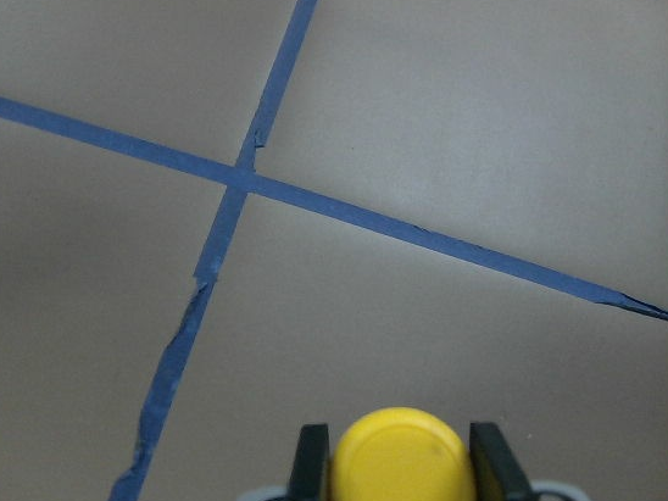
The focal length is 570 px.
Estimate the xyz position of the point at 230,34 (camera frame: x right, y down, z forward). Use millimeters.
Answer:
(-53, -111, 295)

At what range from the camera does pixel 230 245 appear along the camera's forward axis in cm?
25.5

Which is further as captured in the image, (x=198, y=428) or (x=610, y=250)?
(x=610, y=250)

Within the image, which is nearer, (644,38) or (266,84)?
(266,84)

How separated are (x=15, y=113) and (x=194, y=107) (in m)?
0.08

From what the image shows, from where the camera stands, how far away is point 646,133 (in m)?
0.33

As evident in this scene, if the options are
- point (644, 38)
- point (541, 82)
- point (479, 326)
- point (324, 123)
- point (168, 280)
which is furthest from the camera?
point (644, 38)

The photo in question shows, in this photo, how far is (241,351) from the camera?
0.24 m

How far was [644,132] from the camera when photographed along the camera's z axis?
0.33m

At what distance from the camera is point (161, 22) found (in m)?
0.29

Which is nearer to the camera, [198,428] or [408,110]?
[198,428]

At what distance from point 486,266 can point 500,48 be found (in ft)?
0.45

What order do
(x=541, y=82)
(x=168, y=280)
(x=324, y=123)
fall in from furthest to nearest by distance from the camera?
(x=541, y=82)
(x=324, y=123)
(x=168, y=280)

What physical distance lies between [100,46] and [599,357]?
0.933 feet

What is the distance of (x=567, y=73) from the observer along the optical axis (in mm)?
332

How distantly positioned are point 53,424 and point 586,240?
0.855 feet

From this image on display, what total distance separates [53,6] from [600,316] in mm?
309

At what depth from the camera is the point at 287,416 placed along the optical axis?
234 mm

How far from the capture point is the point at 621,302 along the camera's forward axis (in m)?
0.28

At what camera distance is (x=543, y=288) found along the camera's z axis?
0.28 metres

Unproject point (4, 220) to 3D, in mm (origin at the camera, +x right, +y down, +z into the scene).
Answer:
(-137, -13, 241)

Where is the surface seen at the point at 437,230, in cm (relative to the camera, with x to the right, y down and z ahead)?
(5.1, -1.0, 27.8)

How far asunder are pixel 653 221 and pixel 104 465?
0.966ft
